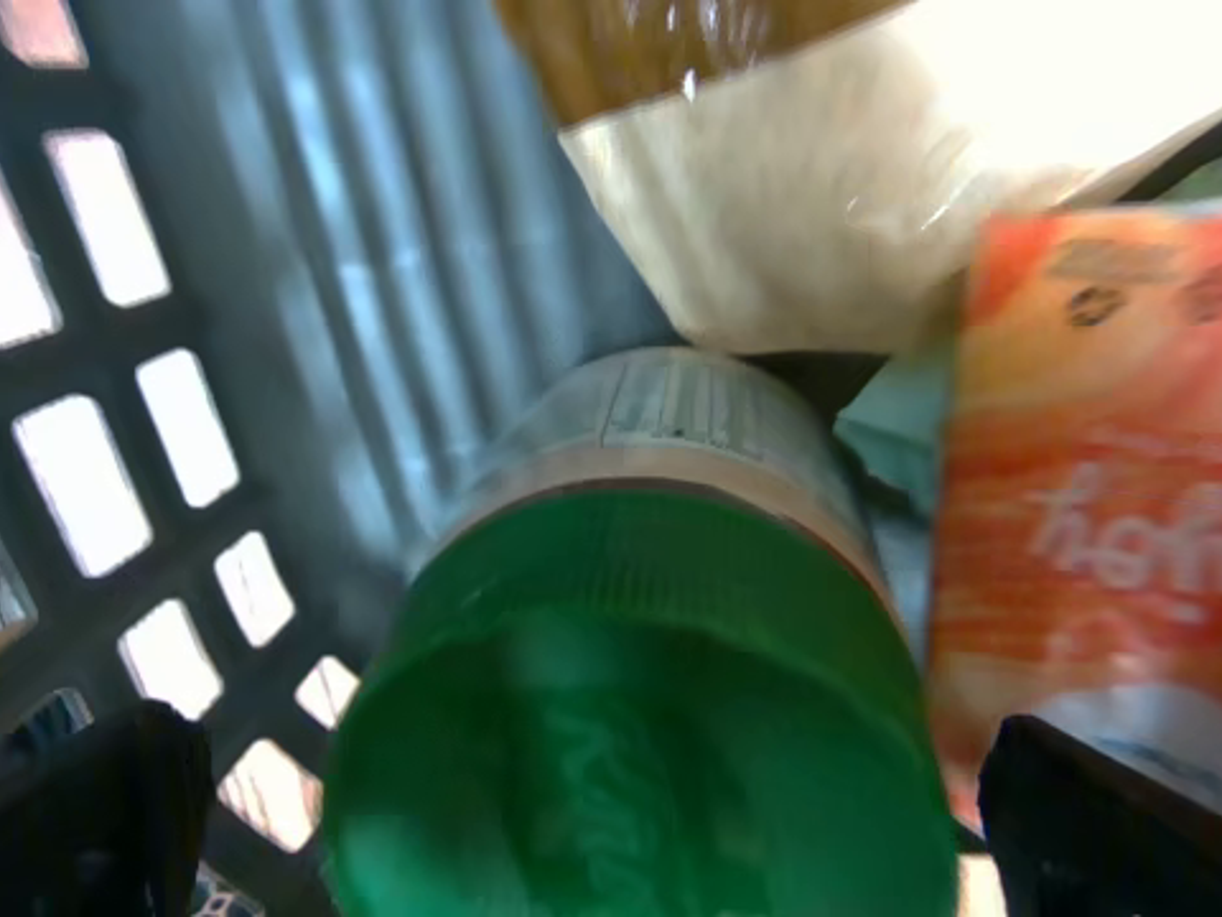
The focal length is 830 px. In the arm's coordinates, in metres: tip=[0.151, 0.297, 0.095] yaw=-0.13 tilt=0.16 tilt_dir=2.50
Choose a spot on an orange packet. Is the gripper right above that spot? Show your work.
Orange packet: pixel (1169, 574)
Where the gripper would land: (578, 753)
Error right in the image ≈ 0.058 m
Error up in the image ≈ 0.028 m
Image right, in the arm's axes = (cos(yaw), sin(yaw)) = (cos(-0.13), sin(-0.13)) = (0.992, -0.130)
Image up, in the arm's axes = (-sin(yaw), cos(yaw)) = (0.130, 0.992)
Move = error right × image right + error up × image up = 0.058 × (0.992, -0.130) + 0.028 × (0.130, 0.992) = (0.061, 0.020) m
Target = tip + move = (0.151, 0.297) + (0.061, 0.020) = (0.212, 0.317) m
Length of the move = √(0.061² + 0.020²) = 0.064 m
Lined up (within 0.02 m)? 0.064 ≥ 0.02, so no
